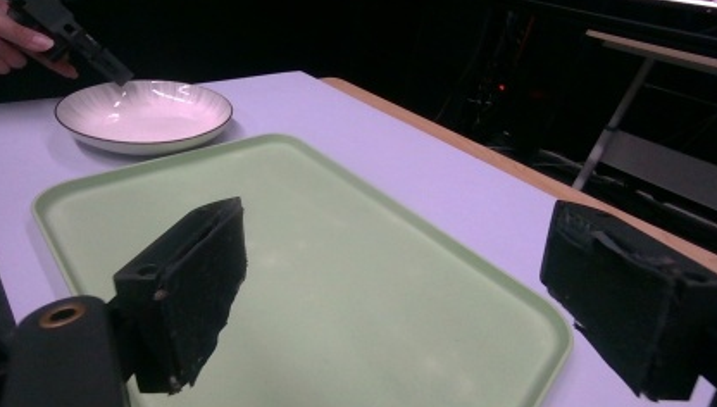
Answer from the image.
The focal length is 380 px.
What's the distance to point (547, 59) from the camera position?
I'd say 184.6 cm.
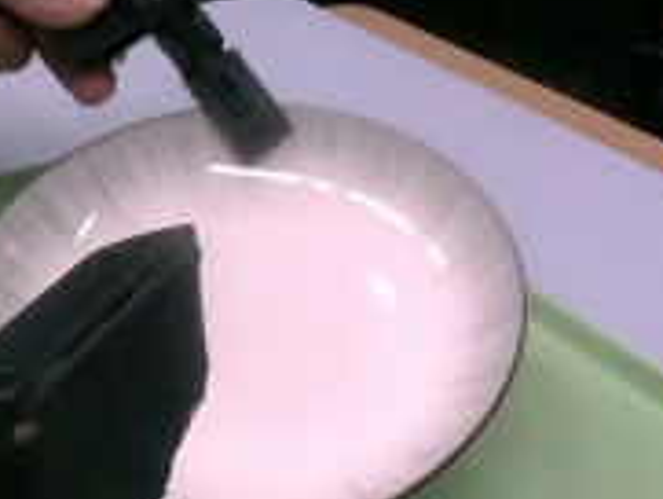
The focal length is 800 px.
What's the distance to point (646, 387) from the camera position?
I'd say 32.6 cm.
